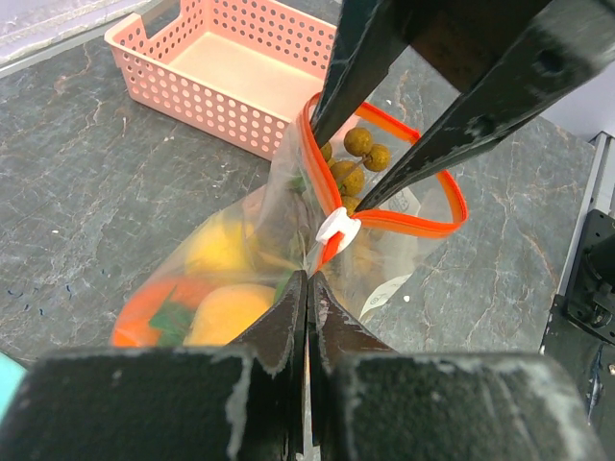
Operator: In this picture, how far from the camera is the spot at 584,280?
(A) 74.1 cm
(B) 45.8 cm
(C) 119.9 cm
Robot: (B)
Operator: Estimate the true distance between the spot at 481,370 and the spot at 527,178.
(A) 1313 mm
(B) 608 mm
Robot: (B)
